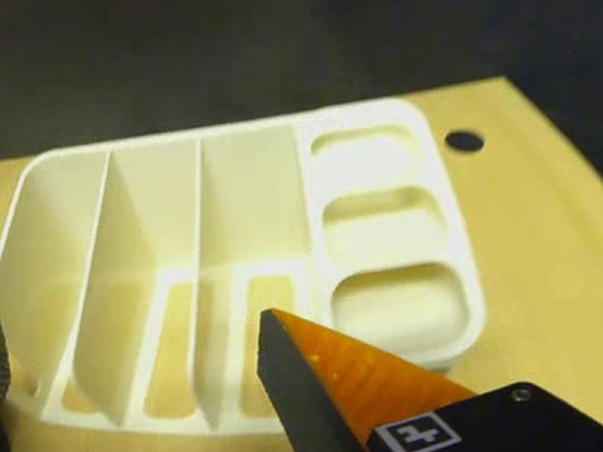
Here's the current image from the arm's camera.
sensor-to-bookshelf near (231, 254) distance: 462 millimeters.
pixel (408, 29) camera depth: 566 millimeters.
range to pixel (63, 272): 384 millimeters.
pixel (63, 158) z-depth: 355 millimeters.
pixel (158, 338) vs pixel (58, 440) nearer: Pixel (58, 440).
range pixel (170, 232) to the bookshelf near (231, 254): 64 millimeters.
